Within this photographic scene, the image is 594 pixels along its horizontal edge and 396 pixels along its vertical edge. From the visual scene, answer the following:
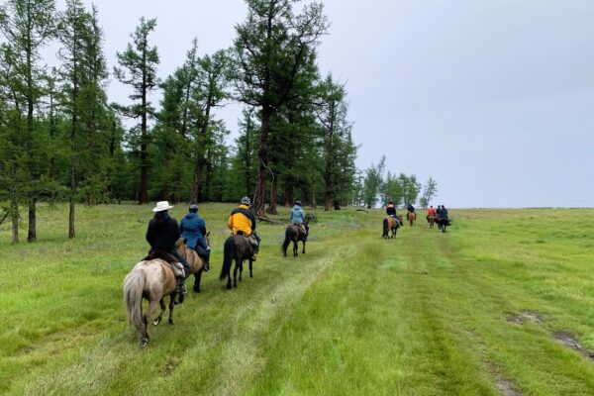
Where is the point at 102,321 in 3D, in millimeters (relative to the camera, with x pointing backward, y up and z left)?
(-8047, -2789, 4402)

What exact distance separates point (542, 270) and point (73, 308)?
16.7 meters

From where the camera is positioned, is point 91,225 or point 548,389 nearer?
point 548,389

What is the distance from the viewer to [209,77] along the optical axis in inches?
1590

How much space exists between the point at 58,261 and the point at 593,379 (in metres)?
16.4

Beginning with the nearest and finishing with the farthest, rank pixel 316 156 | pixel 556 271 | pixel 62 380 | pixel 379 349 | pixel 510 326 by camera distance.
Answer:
pixel 62 380 → pixel 379 349 → pixel 510 326 → pixel 556 271 → pixel 316 156

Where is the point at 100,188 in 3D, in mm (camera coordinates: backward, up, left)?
(-22812, 603, 12607)

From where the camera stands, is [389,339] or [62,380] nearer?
[62,380]

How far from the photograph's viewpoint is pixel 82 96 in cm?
2166

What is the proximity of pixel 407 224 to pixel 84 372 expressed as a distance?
132ft

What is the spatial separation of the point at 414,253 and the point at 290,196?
109 ft

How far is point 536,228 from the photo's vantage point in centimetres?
3581

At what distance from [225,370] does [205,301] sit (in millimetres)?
4437

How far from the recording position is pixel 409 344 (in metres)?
6.93

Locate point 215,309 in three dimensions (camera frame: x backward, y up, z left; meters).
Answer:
(-8.83, -2.76, 2.03)

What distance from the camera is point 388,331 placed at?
7.48m

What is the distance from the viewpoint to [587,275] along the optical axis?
559 inches

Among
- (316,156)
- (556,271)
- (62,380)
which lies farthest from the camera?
(316,156)

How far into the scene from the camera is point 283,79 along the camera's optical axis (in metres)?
30.6

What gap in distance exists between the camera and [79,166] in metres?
22.3

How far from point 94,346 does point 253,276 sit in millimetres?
6991

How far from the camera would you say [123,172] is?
55.1 m

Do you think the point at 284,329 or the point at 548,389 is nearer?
the point at 548,389
